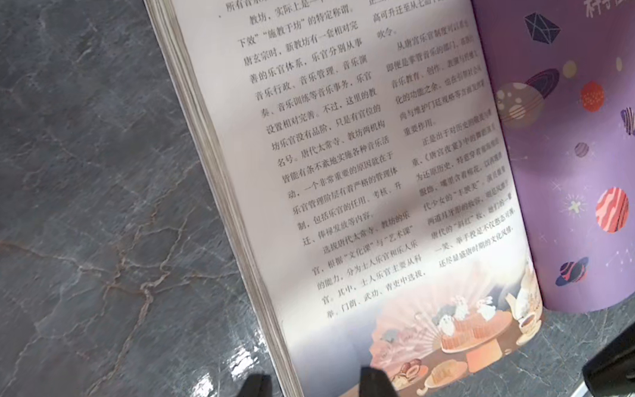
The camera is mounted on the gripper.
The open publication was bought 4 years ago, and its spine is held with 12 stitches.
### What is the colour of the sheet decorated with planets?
The sheet decorated with planets is purple.

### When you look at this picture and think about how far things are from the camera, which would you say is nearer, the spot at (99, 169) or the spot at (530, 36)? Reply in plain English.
Of the spot at (99, 169) and the spot at (530, 36), the lower depth value goes to the spot at (99, 169).

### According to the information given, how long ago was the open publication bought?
4 years ago

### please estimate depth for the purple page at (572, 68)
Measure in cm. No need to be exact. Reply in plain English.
Relative to the camera, the purple page at (572, 68) sits at a depth of 22 cm.

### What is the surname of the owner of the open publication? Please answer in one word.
Unknown

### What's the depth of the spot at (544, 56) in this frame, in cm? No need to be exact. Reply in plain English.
Along the camera's viewing axis, the spot at (544, 56) is 22 cm out.

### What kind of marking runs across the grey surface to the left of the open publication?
Irregular, marble-like veins

